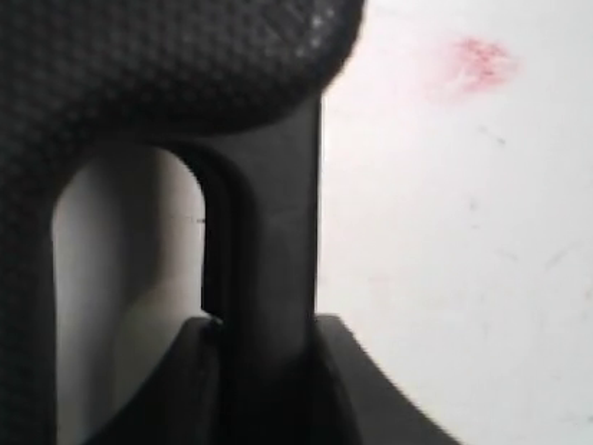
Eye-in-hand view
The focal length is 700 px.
**Question:** Measure how far the surface at (92, 191) and the handle at (274, 184) are from each other. (in m)
**Answer:** 0.048 m

**Question:** When you look at this photo, can you tell me which of the two, the surface at (201, 101) or the handle at (274, 184), is positioned farther away from the camera that took it?
**Answer:** the handle at (274, 184)

**Question:** How far away does the surface at (480, 181) sit from the point where this was shot? (in m)
**Answer:** 0.164 m

